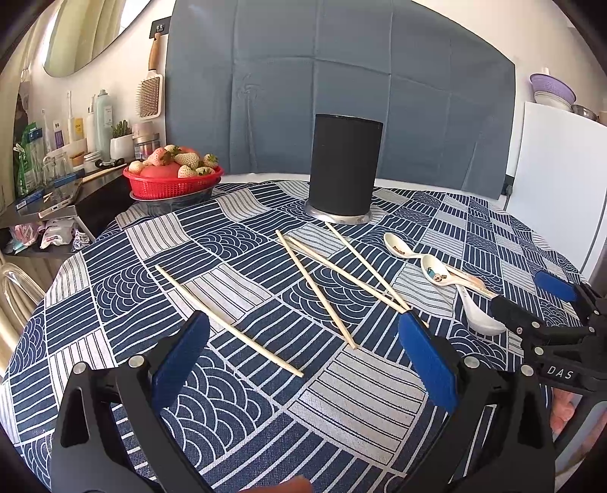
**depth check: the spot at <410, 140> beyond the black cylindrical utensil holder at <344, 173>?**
yes

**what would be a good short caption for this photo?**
chopsticks and spoons on a patterned tablecloth

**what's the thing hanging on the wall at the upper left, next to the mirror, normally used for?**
brushing hair

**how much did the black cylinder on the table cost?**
can't tell from the photo

